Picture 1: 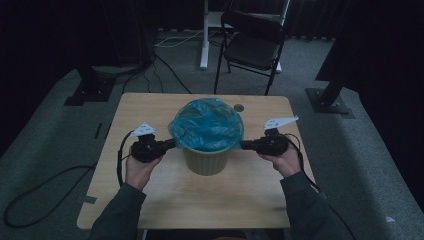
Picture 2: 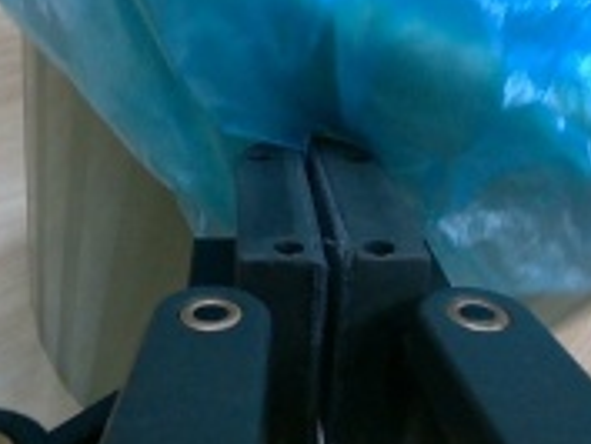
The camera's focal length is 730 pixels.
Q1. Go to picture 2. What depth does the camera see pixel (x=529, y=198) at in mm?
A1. Roughly 120 millimetres

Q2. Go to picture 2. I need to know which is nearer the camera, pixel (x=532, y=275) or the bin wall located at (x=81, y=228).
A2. Pixel (x=532, y=275)

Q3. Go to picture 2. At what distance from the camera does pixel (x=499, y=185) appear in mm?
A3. Roughly 115 millimetres

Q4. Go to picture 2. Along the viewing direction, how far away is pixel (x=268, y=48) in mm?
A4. Roughly 99 millimetres

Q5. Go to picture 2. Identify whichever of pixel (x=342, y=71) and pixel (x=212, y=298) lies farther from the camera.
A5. Pixel (x=342, y=71)

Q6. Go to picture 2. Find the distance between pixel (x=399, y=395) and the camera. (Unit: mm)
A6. Roughly 83 millimetres

